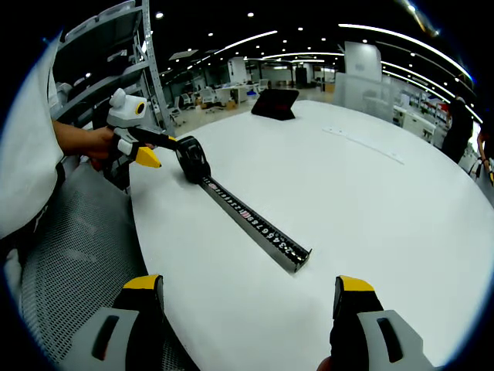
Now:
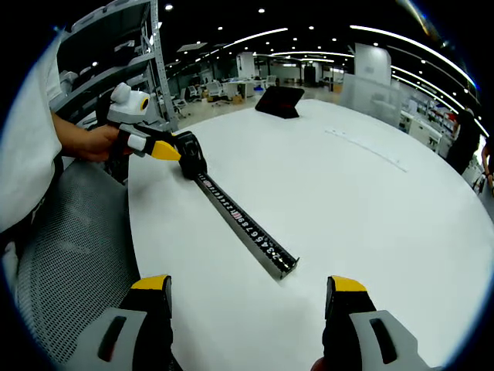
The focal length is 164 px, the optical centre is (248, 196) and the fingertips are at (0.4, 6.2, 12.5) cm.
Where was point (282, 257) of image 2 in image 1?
[295, 250]
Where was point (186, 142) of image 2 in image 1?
[189, 147]
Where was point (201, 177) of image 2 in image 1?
[206, 180]
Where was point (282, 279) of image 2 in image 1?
[296, 271]
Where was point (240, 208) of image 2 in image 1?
[248, 207]
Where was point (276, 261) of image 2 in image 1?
[289, 255]
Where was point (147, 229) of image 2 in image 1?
[152, 234]
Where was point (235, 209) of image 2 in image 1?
[244, 209]
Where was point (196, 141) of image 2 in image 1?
[199, 145]
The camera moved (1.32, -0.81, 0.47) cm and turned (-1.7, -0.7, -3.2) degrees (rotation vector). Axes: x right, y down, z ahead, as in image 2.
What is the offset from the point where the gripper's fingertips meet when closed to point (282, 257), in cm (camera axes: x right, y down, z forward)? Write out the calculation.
In image 1: (295, 250)
Lens distortion: small
With the camera's turn undone = (295, 250) rotated by (1.7, 0.7, 3.2) degrees = (294, 247)
Parallax in x = 294 − 282 = 12 px
Pixels from centre = 294 − 248 = 46 px
Depth = (focal length × move right − pixels from centre × move ahead) ÷ parallax = (164 × 1.32 − 46 × 0.47) ÷ 12 = (216.48 − 21.62) ÷ 12 = 194.86 ÷ 12 = 16.2 cm
Right of the camera ≈ 3.6 cm
Down from the camera ≈ 6.5 cm
Offset = (right, down, depth) − fingertips = (3.6, 6.5, 16.2) − (0.4, 6.2, 12.5) = (3.2, 0.3, 3.7) cm
Is that point where the fingertips would close? no
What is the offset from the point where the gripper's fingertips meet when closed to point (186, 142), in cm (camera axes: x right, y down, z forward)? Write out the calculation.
In image 1: (189, 147)
Lens distortion: small
With the camera's turn undone = (189, 147) rotated by (1.7, 0.7, 3.2) degrees = (194, 139)
Parallax in x = 194 − 186 = 8 px, too small to triangulate
Depth ≈ 28.8 cm
Right of the camera ≈ -12.1 cm
Down from the camera ≈ -10.3 cm
Offset = (right, down, depth) − fingertips = (-12.1, -10.3, 28.8) − (0.4, 6.2, 12.5) = (-12.5, -16.5, 16.3) cm
Is that point where the fingertips would close? no
